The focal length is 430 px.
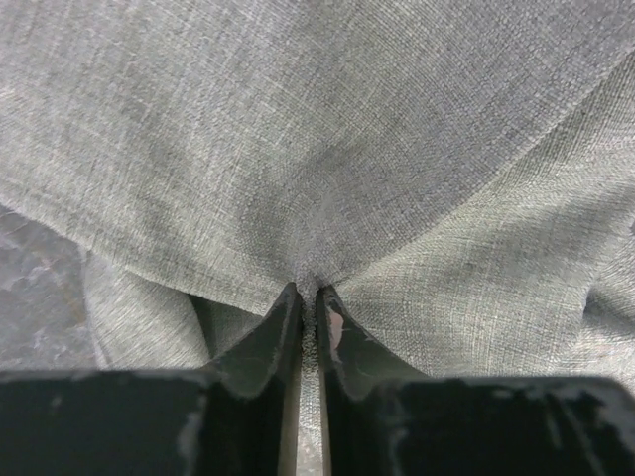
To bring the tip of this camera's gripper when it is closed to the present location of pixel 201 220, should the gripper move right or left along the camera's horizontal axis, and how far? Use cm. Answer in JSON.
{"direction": "left", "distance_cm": 3.6}

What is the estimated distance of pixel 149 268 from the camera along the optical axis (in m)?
0.15

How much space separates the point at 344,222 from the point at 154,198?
6.4 cm

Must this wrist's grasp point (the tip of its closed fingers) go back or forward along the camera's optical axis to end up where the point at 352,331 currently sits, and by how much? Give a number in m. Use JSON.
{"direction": "back", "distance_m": 0.050}

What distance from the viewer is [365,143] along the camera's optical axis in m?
0.13

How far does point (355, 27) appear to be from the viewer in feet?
0.40

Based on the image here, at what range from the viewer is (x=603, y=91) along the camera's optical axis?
4.53 inches

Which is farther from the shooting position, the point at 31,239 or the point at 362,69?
the point at 31,239

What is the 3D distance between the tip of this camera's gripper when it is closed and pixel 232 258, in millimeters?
30

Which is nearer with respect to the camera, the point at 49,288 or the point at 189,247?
the point at 189,247

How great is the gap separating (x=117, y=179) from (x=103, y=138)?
13 millimetres

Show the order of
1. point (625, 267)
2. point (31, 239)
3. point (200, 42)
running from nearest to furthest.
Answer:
1. point (200, 42)
2. point (625, 267)
3. point (31, 239)

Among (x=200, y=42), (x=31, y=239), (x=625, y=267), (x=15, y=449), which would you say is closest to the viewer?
(x=15, y=449)

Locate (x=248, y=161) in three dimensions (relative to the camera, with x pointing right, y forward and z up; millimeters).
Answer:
(-23, 140, 25)

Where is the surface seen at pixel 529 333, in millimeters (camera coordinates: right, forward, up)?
(73, 148, -33)

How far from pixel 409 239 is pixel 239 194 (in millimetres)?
58

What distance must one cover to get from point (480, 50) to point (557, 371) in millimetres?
113

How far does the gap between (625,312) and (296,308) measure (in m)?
0.12

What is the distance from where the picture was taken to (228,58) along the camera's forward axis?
127mm

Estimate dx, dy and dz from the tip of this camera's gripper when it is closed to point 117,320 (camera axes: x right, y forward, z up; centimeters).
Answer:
(-7.1, 0.8, -1.1)

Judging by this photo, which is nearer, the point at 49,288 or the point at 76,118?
the point at 76,118

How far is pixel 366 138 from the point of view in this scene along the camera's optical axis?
0.13 meters

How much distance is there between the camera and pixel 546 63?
11.4 centimetres

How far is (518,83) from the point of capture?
0.12m

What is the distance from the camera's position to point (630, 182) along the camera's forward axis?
0.13 meters

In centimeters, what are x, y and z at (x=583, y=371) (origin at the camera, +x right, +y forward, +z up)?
(9.6, 15.4, -4.8)

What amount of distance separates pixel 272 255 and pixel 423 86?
0.07 m
